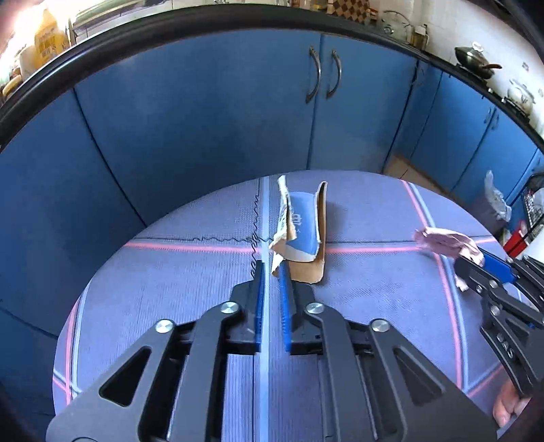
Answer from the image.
<question>Could you tell me how far apart point x=318, y=170 and point x=316, y=177 really are? Answer in a sentence.</question>
<answer>The straight-line distance between point x=318, y=170 and point x=316, y=177 is 1.1 cm.</answer>
<question>Measure how far point x=208, y=225 and point x=332, y=219 are from each other. Answer in a sentence.</question>
<answer>A string stretched from point x=208, y=225 to point x=332, y=219 would measure 10.7 cm.</answer>
<question>how far between point x=240, y=379 and point x=150, y=222
Answer in a sentence.</question>
<answer>The estimated distance from point x=150, y=222 to point x=240, y=379 is 26.6 cm.</answer>
<question>Tell me the distance between the camera and point x=150, y=222. Answer in a sentence.</question>
<answer>In this image, the depth of point x=150, y=222 is roughly 28.6 cm.</answer>
<question>Is point x=318, y=170 or point x=332, y=219 the nearer one? Answer in a sentence.</question>
<answer>Of point x=318, y=170 and point x=332, y=219, nearest the camera position is point x=332, y=219.</answer>
<question>Is it more than 20 cm from the camera to point x=240, y=379?</question>
<answer>no</answer>
